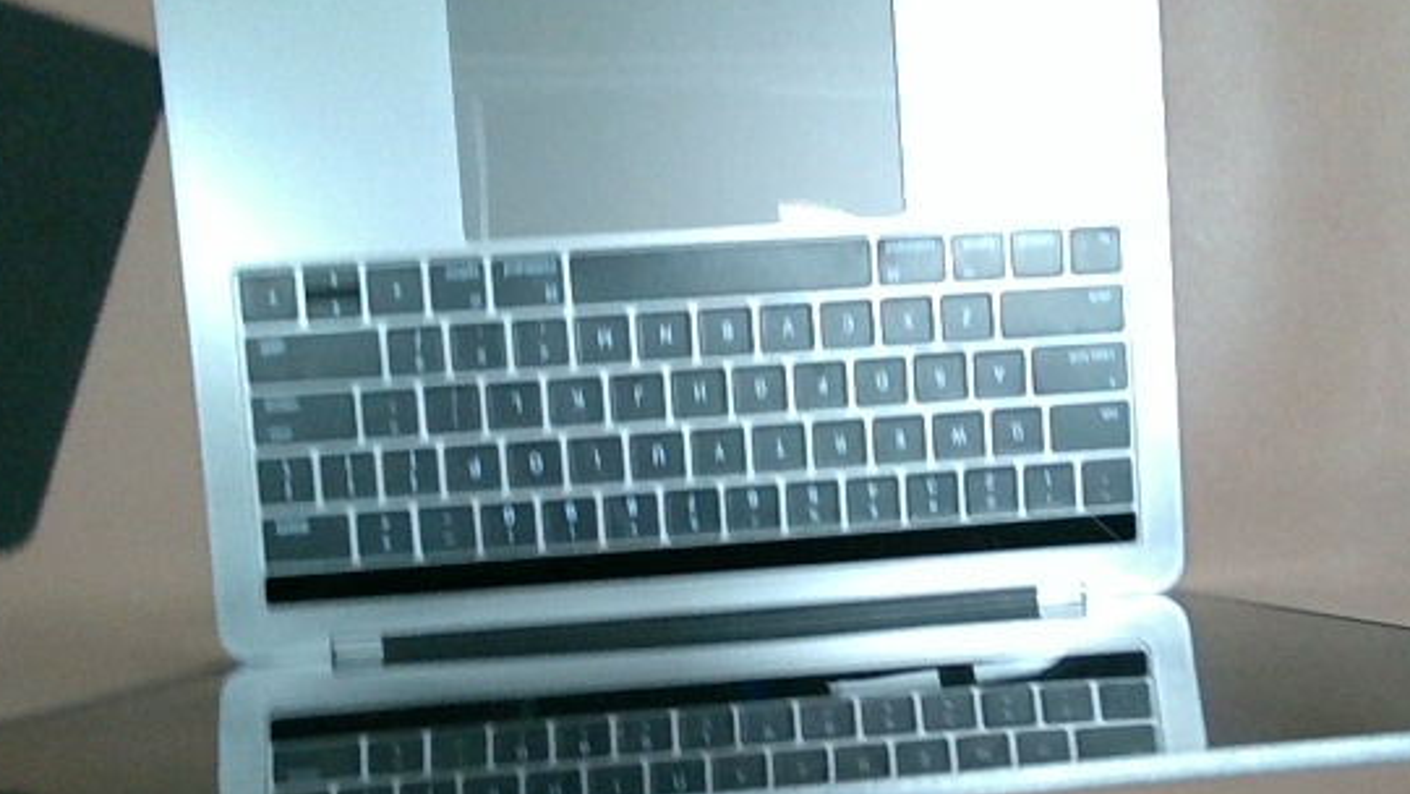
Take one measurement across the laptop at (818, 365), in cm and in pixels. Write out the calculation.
Actual size ≈ 30.2 cm
Edges: (199, 402), (1171, 344)
Size in the image = √((1171 − 199)² + (402 − 344)²) = 974 px
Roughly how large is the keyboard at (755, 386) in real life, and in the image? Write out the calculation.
Actual size ≈ 27.2 cm
Edges: (251, 426), (1126, 358)
Size in the image = √((1126 − 251)² + (426 − 358)²) = 878 px
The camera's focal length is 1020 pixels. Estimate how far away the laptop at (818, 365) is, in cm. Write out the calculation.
Depth = focal length × actual size / size in the image = 1020 × 30.2 / 974 = 31.6 cm
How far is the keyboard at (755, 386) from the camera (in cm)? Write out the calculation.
Depth = focal length × actual size / size in the image = 1020 × 27.2 / 878 = 31.6 cm
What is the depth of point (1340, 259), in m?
0.330
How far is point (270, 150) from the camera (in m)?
0.301
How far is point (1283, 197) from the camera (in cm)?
32.8
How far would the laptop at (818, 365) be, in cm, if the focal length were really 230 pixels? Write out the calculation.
Depth = focal length × actual size / size in the image = 230 × 30.2 / 974 = 7.1 cm
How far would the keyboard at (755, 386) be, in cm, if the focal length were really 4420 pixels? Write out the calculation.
Depth = focal length × actual size / size in the image = 4420 × 27.2 / 878 = 136.9 cm
